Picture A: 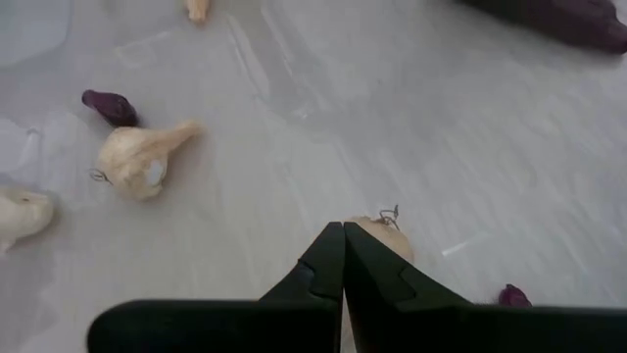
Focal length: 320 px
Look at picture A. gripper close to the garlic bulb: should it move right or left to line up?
left
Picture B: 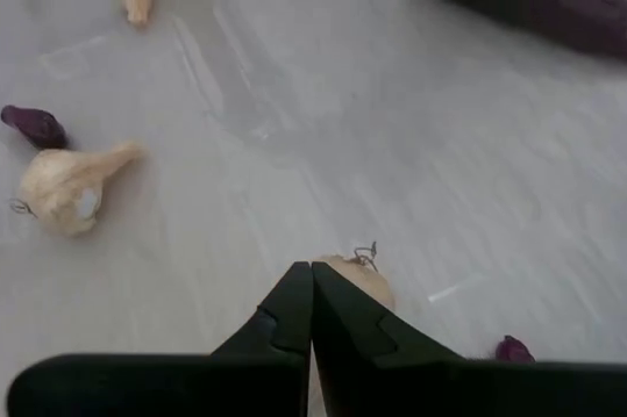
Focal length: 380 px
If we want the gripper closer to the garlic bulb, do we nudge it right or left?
left
